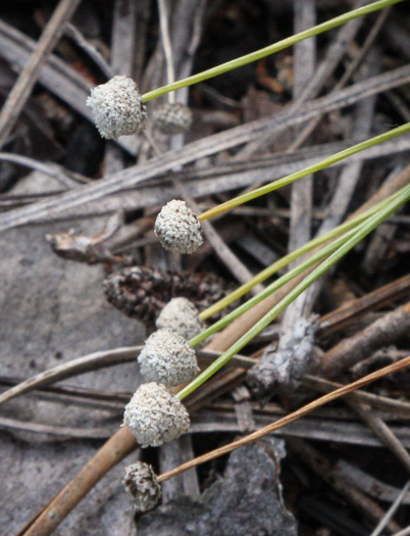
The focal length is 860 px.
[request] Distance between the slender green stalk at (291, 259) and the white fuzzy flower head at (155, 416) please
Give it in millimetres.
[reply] roughly 34 millimetres
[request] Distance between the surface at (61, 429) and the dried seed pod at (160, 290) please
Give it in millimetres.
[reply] roughly 28 millimetres
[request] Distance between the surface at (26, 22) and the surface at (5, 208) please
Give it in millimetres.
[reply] roughly 51 millimetres
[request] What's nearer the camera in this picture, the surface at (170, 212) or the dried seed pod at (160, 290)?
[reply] the surface at (170, 212)
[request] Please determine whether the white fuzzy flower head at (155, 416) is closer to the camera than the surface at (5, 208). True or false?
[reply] true
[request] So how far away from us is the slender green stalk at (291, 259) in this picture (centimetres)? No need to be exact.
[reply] roughly 13 centimetres
